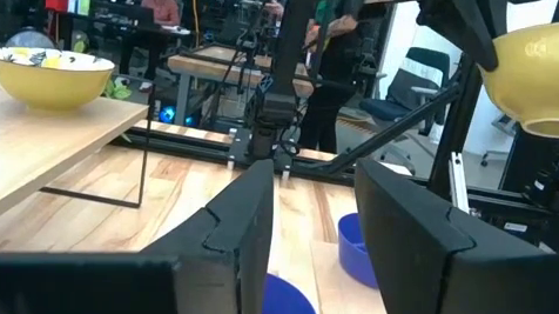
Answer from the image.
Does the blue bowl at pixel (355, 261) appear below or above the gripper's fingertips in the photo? below
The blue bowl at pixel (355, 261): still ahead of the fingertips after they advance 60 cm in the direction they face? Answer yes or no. no
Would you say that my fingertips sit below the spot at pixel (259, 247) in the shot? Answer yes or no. no
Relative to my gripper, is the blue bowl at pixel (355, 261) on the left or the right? right
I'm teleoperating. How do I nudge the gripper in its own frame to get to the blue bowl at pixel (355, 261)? 8.0 cm to the right, then 28.5 cm down, then 28.9 cm forward
